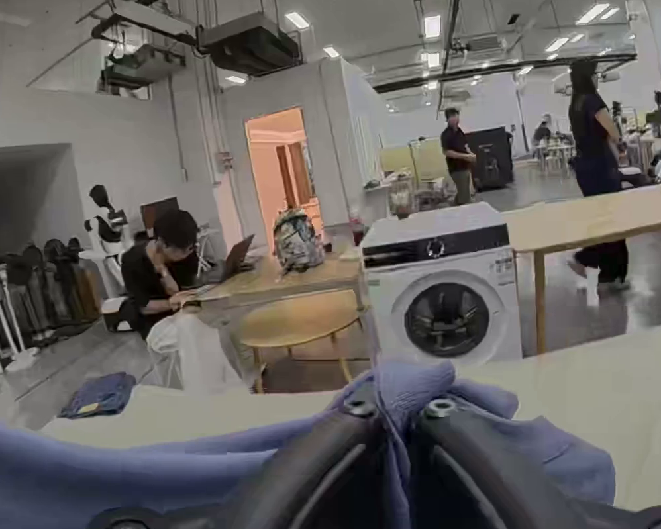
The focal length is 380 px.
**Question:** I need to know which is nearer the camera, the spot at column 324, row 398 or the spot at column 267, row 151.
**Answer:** The spot at column 324, row 398.

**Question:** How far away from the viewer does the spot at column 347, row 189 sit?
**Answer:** About 21.2 feet.

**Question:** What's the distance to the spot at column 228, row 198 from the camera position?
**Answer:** About 21.8 feet.

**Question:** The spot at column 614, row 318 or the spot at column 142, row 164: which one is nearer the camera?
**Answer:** The spot at column 614, row 318.

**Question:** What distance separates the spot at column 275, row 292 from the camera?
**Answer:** About 5.5 feet.

